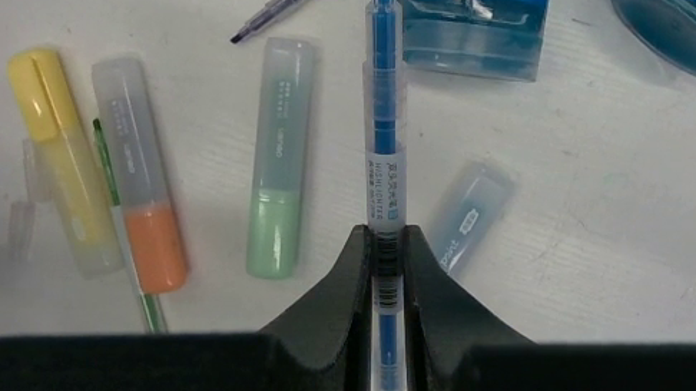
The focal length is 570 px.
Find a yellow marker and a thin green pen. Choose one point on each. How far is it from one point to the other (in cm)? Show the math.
Yellow marker: pixel (35, 70), depth ≈ 27.0 cm
Thin green pen: pixel (156, 318), depth ≈ 29.6 cm
Offset in the image plane ≈ 13.6 cm
Depth offset = 29.6 − 27.0 = 2.6 cm
Total distance = √(offset in the image plane² + depth offset²) = √(13.6² + 2.6²) = 13.8 cm
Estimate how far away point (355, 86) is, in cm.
27.8
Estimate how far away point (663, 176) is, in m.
0.277
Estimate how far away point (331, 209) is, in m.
0.287
